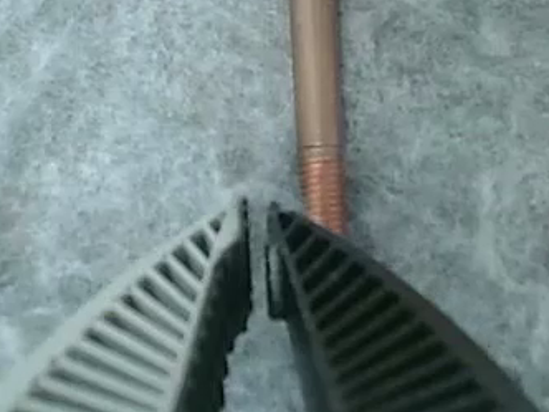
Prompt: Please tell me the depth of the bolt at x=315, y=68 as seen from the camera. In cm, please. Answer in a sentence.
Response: The estimated depth of the bolt at x=315, y=68 from the camera is 15.1 cm.

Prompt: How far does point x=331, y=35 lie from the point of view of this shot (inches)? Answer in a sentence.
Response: Point x=331, y=35 is at a depth of 6.0 in.

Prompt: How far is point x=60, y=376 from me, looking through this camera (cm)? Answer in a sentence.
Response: The estimated depth of point x=60, y=376 from the camera is 9.4 cm.

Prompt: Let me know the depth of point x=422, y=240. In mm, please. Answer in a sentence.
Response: Point x=422, y=240 sits 156 mm from the camera.

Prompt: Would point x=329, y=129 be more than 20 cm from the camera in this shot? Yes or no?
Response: no

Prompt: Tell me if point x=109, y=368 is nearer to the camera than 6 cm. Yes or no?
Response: no

